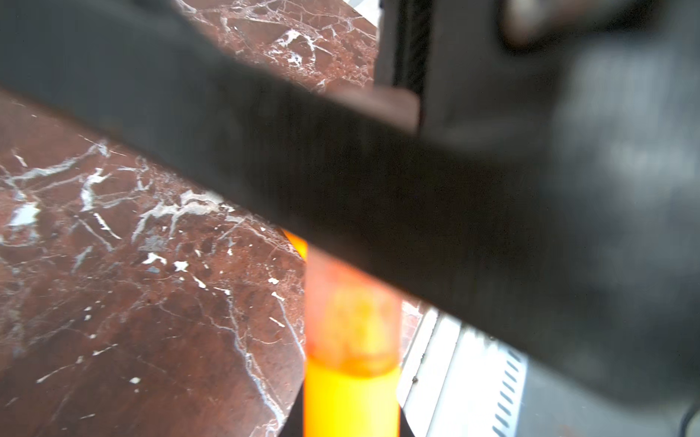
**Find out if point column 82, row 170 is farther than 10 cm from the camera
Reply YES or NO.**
YES

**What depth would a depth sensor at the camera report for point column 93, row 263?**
Measured from the camera, point column 93, row 263 is 20.5 cm away.

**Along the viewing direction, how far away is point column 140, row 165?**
The z-distance from the camera to point column 140, row 165 is 24.8 cm.

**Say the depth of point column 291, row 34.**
The depth at point column 291, row 34 is 40.5 cm.

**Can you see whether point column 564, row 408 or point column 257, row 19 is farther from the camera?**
In terms of distance to the camera, between point column 564, row 408 and point column 257, row 19 the larger belongs to point column 257, row 19.

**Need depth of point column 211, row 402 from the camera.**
As far as I can tell, point column 211, row 402 is 19.3 cm from the camera.

